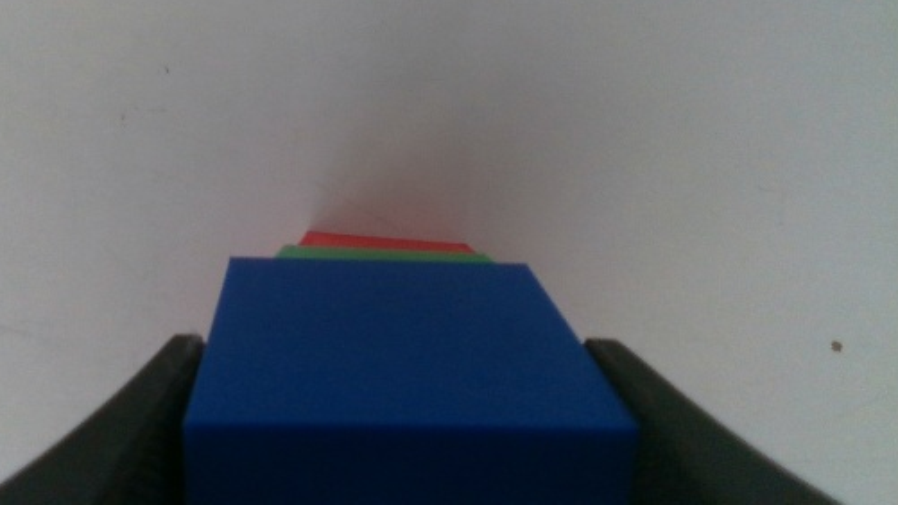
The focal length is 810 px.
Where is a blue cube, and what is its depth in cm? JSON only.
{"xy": [402, 387], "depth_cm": 10.4}
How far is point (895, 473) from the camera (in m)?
0.244
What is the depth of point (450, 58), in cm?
23.4
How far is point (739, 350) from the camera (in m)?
0.241
